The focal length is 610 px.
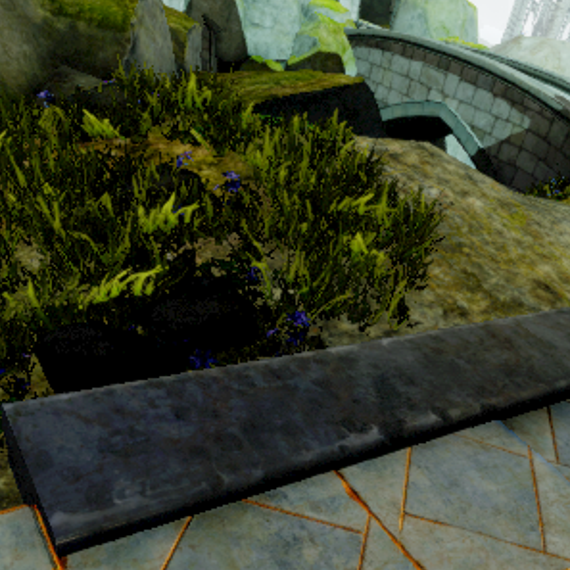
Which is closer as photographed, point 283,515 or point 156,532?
point 156,532

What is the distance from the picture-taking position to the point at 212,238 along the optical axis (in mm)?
4541

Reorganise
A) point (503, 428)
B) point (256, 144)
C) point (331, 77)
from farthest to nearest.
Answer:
point (331, 77), point (256, 144), point (503, 428)

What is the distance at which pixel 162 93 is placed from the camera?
21.6 ft

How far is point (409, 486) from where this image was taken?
2.48m

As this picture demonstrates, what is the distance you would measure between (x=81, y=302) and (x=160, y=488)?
173 centimetres

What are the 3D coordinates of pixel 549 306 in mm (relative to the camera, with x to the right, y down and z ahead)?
(2188, 187, 4921)

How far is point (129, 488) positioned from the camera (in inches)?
82.8

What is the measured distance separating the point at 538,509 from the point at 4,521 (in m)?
2.09

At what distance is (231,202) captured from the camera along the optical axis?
4.69m

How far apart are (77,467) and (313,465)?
88 centimetres

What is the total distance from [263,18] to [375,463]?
22.1 meters

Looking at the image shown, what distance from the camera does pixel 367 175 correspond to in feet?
18.4

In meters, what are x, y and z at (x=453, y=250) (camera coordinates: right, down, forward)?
(1.46, -0.27, 5.26)

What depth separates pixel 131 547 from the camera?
1.98 m

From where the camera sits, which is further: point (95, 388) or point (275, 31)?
point (275, 31)

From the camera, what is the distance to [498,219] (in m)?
6.02

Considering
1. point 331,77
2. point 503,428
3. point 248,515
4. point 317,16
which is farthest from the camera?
point 317,16

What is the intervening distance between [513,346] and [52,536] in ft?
9.08

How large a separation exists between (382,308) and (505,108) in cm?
1502

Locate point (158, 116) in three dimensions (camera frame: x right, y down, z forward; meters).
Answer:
(-1.14, -1.50, 6.15)

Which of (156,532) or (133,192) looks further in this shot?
(133,192)

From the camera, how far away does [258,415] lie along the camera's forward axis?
2590 mm
